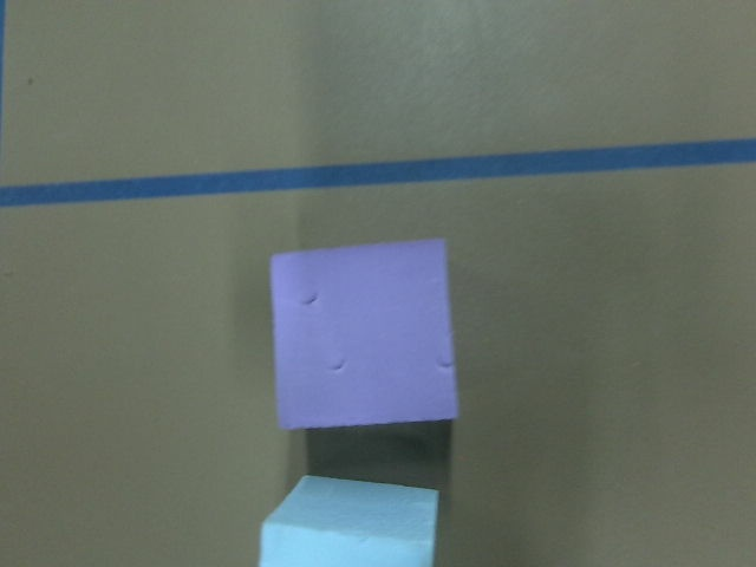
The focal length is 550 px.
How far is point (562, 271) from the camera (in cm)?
23.6
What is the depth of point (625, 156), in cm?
23.6
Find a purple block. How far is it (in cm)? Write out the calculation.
Location: (360, 312)
Endpoints: (357, 247), (368, 423)
Size in the image = √((368 - 357)² + (423 - 247)²) = 176 px
True size ≈ 6.0 cm
Distance from the camera = focal length × true size / size in the image = 550 × 6.0 / 176 = 18.8 cm
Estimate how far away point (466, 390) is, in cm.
23.8
